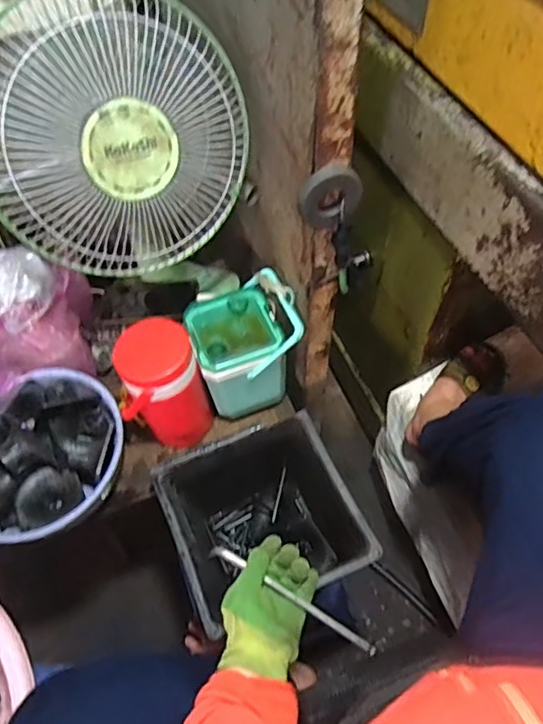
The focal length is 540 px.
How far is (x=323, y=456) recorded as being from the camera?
0.765 metres

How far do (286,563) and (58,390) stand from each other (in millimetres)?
456

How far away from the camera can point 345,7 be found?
43.1 cm

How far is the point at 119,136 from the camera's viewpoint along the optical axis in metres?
0.640

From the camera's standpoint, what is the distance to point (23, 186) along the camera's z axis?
641 mm

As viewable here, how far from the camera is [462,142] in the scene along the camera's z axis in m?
0.649

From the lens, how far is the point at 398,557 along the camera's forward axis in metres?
1.159

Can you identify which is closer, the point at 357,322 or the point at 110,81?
the point at 110,81

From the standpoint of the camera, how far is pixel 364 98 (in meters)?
0.809

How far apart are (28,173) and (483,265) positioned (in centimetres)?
56.2

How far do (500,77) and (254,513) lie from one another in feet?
2.321

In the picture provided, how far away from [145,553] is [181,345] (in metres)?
0.629

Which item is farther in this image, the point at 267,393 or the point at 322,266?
the point at 267,393

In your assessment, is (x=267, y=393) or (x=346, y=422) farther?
(x=346, y=422)

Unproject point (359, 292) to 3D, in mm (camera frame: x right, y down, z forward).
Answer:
(178, -140, 1099)

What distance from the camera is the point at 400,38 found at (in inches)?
28.71

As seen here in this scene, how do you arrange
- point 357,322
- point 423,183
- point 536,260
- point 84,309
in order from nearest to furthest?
point 536,260 < point 423,183 < point 84,309 < point 357,322

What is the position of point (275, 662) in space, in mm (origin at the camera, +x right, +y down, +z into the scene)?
(4, 280, 505)

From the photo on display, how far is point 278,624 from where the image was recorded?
527 millimetres

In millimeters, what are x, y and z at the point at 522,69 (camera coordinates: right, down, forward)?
(256, -298, 552)

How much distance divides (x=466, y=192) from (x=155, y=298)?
64.1 cm

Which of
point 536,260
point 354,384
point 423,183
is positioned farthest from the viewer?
point 354,384

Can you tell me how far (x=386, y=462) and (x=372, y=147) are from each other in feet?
1.932
